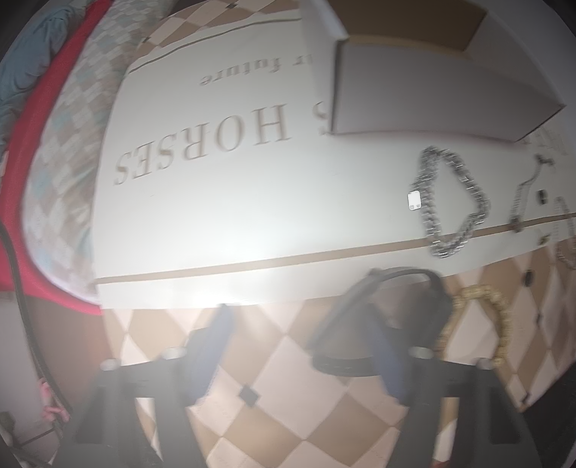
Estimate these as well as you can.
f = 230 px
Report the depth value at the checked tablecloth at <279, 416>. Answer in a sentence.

Seen from the camera, the checked tablecloth at <279, 416> lies at a depth of 4.5 inches.

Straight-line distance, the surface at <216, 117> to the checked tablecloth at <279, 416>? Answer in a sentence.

The surface at <216, 117> and the checked tablecloth at <279, 416> sit about 8.0 inches from each other.

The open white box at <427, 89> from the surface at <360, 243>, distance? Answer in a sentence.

The open white box at <427, 89> and the surface at <360, 243> are 3.6 inches apart.

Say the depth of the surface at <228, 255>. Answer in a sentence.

In this image, the depth of the surface at <228, 255> is roughly 5.1 inches.

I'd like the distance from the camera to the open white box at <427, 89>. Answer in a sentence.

In this image, the depth of the open white box at <427, 89> is roughly 3.3 inches.

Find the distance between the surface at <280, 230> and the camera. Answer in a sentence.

In this image, the depth of the surface at <280, 230> is roughly 5.1 inches.

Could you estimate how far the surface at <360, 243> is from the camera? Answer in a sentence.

The distance from the camera to the surface at <360, 243> is 4.8 inches.

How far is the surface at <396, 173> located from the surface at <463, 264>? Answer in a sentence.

The real-world distance between the surface at <396, 173> and the surface at <463, 264> is approximately 2.8 inches.

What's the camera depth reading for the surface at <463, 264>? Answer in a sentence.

From the viewpoint of this photo, the surface at <463, 264> is 4.5 inches away.

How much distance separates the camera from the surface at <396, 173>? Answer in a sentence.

The depth of the surface at <396, 173> is 4.9 inches.

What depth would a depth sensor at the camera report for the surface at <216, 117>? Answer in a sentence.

The estimated depth of the surface at <216, 117> from the camera is 5.7 inches.

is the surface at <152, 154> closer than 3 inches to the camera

no

